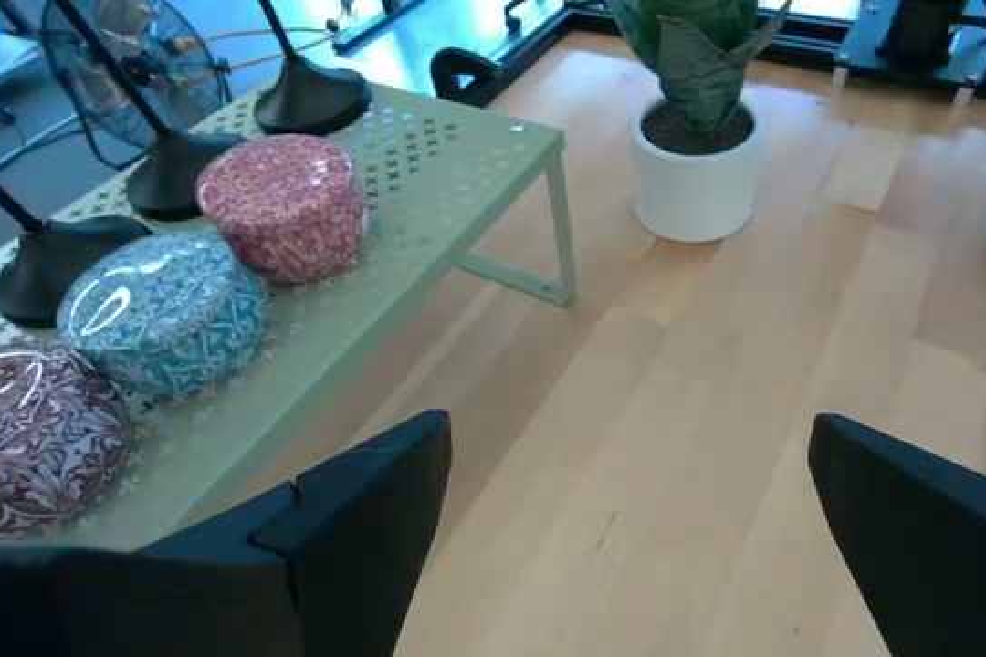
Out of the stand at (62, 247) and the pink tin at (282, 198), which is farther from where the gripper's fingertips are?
stand

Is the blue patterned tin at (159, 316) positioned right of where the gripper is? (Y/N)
N

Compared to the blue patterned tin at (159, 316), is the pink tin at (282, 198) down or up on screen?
up

